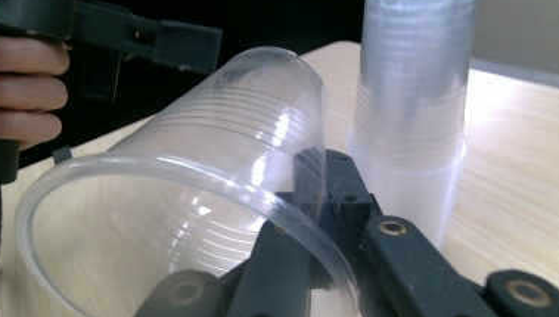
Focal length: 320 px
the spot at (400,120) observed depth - 16 centimeters
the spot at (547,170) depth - 28 centimeters
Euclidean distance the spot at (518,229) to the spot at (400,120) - 16 centimeters
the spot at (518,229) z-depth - 24 centimeters
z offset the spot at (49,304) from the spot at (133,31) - 8 centimeters
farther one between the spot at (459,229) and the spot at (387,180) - the spot at (459,229)
